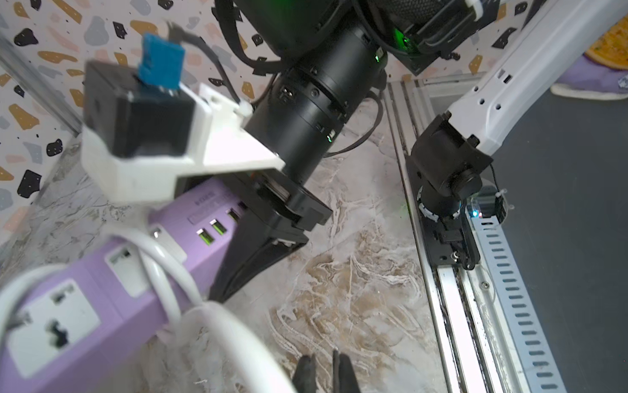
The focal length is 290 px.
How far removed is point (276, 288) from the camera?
1.386 feet

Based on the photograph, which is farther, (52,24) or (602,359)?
(52,24)

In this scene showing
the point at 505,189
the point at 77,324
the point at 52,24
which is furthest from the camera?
the point at 52,24

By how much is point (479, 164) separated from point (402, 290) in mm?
187

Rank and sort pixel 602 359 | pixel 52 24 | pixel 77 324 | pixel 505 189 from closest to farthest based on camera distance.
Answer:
1. pixel 77 324
2. pixel 602 359
3. pixel 505 189
4. pixel 52 24

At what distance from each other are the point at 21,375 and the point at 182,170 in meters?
0.115

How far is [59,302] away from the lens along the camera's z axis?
0.153m

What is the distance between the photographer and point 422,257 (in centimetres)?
42.0

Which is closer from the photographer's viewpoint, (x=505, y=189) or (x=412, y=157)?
(x=412, y=157)

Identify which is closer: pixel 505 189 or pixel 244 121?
pixel 244 121

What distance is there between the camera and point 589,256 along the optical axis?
0.388 meters

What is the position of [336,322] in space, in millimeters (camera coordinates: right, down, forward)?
(32, 161, 385)

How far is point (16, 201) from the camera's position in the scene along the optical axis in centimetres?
58.7

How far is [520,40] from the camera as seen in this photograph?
0.302 meters

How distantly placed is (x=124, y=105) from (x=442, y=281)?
0.411m

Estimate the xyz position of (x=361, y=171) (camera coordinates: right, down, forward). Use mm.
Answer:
(88, -40, 522)

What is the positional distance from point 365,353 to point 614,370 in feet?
0.958

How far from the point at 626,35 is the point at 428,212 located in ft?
1.971

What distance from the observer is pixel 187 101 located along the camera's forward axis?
12.1cm

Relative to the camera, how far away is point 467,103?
0.330m

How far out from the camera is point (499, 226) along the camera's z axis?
1.412 feet

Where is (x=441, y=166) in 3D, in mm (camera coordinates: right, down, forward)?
(156, -34, 344)

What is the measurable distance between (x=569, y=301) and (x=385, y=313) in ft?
0.799
